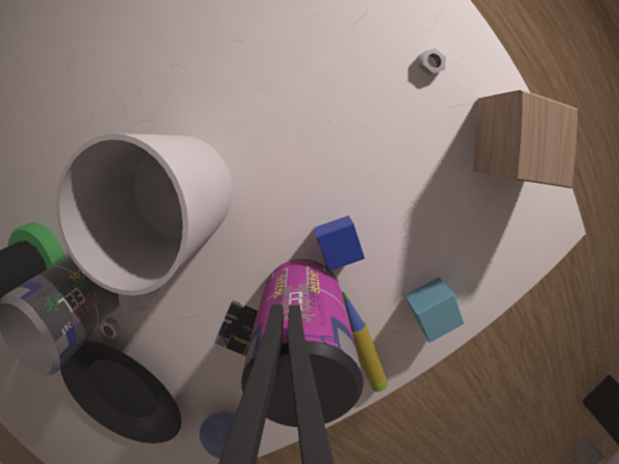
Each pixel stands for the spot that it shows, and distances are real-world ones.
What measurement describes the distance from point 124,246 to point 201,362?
0.502ft

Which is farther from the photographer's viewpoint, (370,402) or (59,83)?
(370,402)

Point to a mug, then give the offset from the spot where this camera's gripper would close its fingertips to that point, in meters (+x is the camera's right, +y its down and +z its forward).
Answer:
(140, 209), offset (-0.132, -0.059, 0.089)

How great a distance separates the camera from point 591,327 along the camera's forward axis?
3.528 feet

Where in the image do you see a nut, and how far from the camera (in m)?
(436, 57), 0.210 m

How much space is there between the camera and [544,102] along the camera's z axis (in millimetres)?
165

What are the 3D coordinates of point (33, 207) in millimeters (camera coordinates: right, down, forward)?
(-290, -26, 240)

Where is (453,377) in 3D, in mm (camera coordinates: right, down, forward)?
(583, 591, 1091)

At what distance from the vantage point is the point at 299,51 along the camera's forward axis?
214mm

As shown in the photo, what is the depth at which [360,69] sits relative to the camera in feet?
0.716

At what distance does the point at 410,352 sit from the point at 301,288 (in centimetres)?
16.2

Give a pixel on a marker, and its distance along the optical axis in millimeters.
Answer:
[366, 349], 265 millimeters

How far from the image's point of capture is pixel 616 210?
91.3 centimetres

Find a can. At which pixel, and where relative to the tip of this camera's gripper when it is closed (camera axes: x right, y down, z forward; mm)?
[320,336], offset (17, 13, 0)

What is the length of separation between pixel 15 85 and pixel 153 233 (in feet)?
0.797

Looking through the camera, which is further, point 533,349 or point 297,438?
point 533,349

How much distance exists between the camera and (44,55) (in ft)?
0.650

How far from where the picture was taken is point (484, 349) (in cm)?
105.9

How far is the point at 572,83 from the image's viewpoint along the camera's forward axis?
2.555 feet

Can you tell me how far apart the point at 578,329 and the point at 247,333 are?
1.614 meters

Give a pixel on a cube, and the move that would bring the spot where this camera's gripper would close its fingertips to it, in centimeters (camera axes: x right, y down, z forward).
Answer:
(339,243), offset (3.3, -3.1, 7.5)

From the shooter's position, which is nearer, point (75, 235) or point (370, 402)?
point (75, 235)
